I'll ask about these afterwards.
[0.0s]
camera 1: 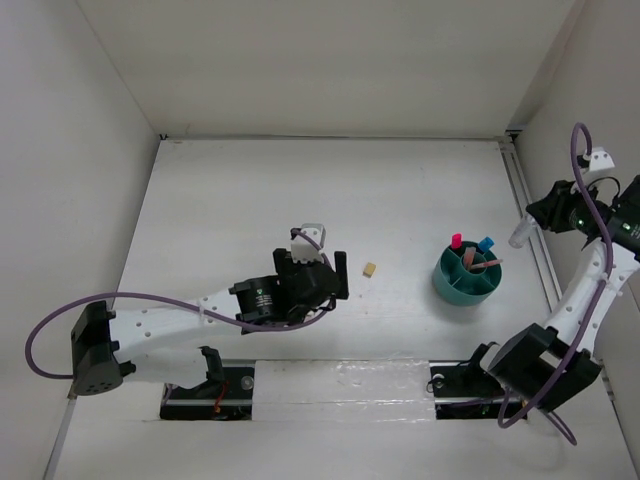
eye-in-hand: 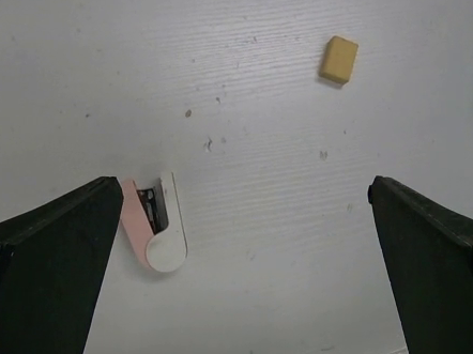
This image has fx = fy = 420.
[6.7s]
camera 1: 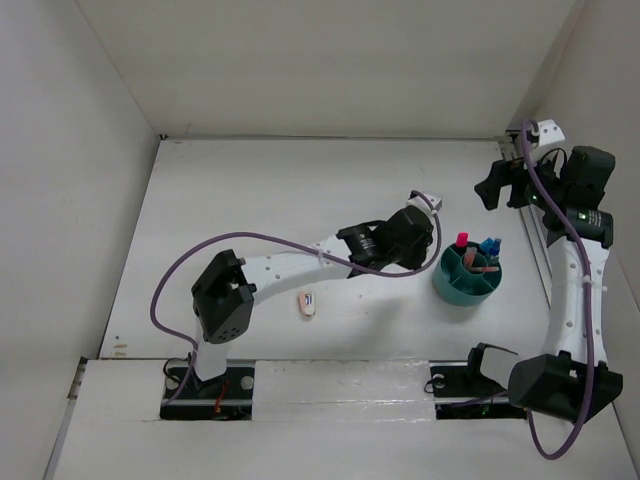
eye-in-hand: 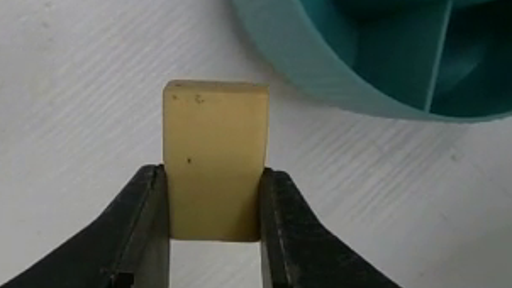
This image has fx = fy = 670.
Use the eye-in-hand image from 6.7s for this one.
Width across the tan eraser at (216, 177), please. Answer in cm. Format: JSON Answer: {"estimate_cm": 2.2}
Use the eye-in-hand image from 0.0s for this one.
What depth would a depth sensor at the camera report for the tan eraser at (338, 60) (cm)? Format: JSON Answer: {"estimate_cm": 32.9}
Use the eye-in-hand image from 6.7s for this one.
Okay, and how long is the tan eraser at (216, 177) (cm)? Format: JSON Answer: {"estimate_cm": 3.5}
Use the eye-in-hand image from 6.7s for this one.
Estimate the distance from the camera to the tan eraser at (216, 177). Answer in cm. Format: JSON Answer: {"estimate_cm": 14.2}
